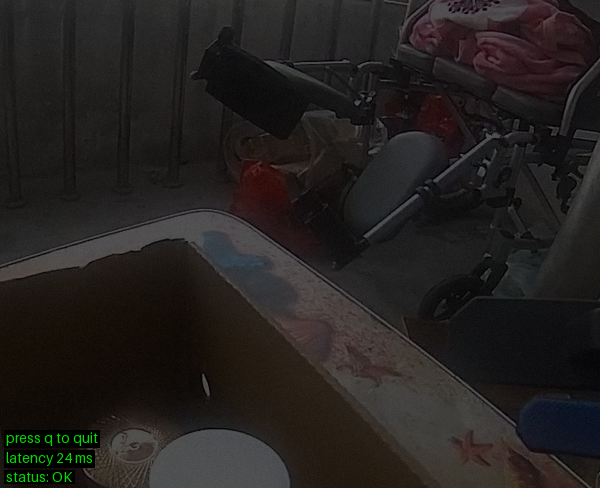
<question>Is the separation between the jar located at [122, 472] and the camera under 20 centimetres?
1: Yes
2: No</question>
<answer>2</answer>
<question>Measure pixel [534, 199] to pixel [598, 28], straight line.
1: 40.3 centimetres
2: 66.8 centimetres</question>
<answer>1</answer>
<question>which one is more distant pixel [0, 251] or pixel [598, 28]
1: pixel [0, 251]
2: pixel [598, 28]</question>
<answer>1</answer>
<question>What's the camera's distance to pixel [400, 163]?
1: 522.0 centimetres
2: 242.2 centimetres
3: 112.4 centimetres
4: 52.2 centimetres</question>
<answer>3</answer>
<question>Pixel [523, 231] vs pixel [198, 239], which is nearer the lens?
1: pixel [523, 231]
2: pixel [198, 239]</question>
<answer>2</answer>
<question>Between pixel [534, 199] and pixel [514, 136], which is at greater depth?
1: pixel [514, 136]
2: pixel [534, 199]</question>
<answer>2</answer>
